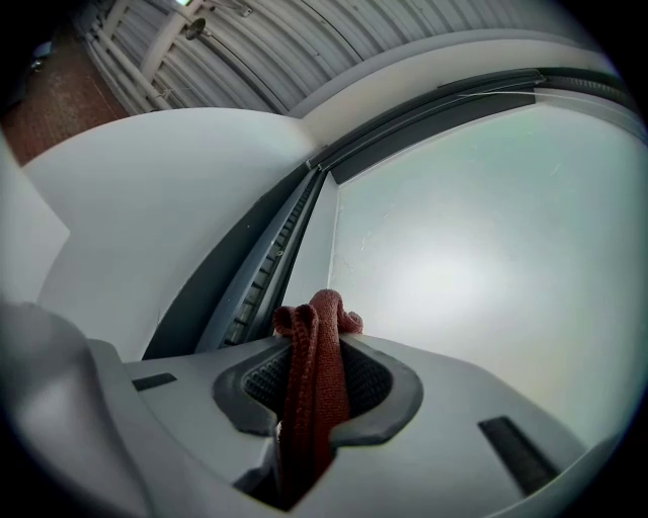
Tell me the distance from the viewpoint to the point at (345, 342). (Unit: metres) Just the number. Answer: 0.084
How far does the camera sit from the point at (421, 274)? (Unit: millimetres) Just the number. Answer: 122
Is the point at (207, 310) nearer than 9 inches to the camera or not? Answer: yes
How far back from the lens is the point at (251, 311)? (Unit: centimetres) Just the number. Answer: 9.6
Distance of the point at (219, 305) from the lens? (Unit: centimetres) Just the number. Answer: 10.0
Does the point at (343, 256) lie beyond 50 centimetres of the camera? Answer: no
